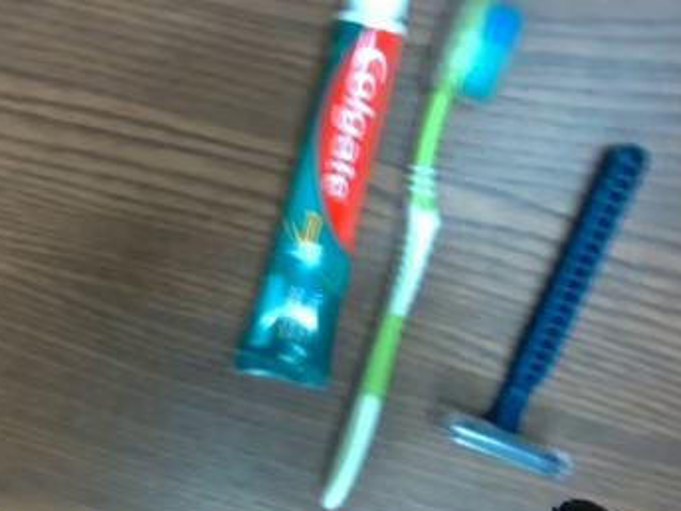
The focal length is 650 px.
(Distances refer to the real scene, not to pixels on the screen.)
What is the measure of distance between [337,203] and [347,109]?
0.03 m

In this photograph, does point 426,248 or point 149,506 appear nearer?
point 426,248

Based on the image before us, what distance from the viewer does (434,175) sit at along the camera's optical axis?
227 millimetres

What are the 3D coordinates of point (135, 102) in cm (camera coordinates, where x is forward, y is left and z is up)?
(22.8, 7.4, 5.5)

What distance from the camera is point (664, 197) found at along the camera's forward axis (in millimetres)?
228

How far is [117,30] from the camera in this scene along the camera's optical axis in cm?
22.5

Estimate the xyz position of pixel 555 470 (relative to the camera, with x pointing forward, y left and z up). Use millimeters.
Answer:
(234, -76, -77)

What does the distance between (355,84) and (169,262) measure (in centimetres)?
9.3

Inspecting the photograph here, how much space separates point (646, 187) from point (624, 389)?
2.80 inches

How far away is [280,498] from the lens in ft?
0.81

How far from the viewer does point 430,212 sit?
22.1 centimetres

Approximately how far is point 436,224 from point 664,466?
0.403ft

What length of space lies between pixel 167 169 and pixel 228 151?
24 millimetres

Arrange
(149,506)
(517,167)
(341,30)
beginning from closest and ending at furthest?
(341,30) → (517,167) → (149,506)

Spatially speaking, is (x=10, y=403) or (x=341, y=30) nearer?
(x=341, y=30)

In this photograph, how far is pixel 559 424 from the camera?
9.42 inches

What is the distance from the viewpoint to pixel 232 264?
23.4cm

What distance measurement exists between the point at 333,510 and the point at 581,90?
0.575 ft

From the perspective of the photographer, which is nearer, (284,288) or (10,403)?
(284,288)

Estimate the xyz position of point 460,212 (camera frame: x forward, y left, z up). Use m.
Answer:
(0.230, -0.041, 0.014)

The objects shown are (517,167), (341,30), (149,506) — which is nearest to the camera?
(341,30)

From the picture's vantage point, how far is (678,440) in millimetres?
239

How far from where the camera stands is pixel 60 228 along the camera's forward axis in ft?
0.77
